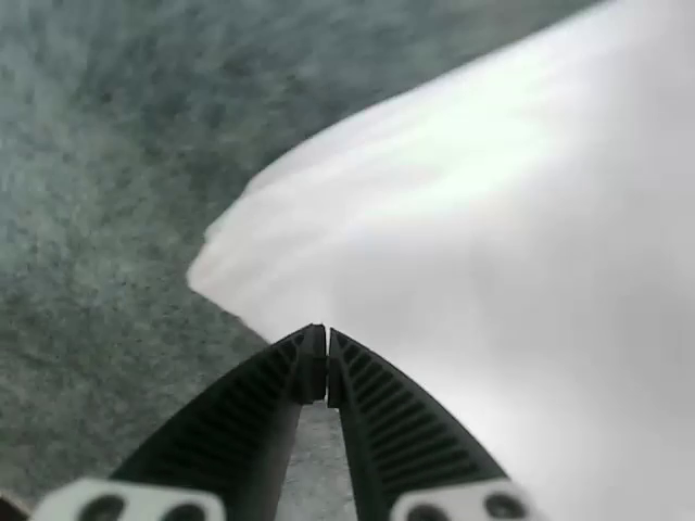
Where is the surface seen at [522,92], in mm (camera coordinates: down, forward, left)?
(-42, 122, -41)

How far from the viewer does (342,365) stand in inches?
4.57

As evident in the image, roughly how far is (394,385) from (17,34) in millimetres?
124

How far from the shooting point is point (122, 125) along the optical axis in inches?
5.13

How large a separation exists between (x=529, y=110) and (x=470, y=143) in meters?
0.016

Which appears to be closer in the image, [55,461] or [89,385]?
[89,385]

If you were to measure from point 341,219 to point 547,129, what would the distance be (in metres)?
0.060

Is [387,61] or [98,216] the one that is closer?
[387,61]

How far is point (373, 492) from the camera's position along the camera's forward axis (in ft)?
0.262

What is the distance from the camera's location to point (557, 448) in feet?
0.574

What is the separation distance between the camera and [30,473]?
0.202 m

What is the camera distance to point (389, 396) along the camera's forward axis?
0.342ft

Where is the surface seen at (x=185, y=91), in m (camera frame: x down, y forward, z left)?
(-0.043, 0.125, 0.044)

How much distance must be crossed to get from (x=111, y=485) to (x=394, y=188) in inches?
3.75

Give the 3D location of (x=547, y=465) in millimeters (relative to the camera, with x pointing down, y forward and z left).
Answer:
(74, 177, -68)

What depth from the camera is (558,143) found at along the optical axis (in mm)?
128

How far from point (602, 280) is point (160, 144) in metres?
0.133

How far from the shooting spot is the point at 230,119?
129mm

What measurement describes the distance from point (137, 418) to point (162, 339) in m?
0.042

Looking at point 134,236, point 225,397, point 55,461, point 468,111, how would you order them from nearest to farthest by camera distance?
1. point 225,397
2. point 468,111
3. point 134,236
4. point 55,461

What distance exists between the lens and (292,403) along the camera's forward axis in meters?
0.109

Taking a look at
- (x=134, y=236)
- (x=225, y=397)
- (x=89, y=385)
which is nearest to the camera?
(x=225, y=397)

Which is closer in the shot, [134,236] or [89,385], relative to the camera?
[134,236]
